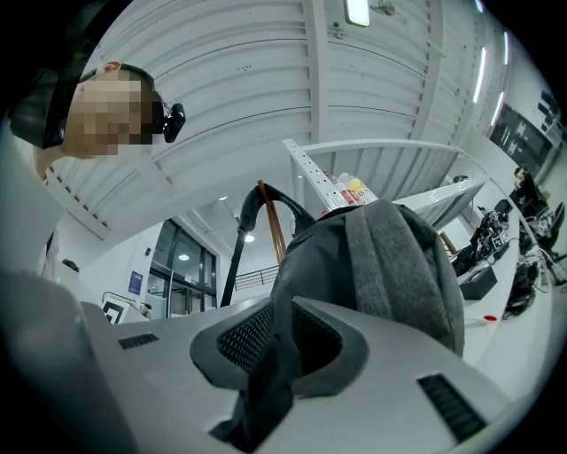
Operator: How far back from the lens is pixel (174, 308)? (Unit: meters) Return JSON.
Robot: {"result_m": 2.718}
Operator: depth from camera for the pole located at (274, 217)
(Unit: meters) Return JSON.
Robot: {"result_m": 0.422}
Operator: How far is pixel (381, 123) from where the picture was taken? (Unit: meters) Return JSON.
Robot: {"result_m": 1.373}
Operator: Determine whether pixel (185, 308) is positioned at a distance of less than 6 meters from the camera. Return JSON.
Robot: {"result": true}
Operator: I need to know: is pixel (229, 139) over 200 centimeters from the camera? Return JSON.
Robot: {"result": false}
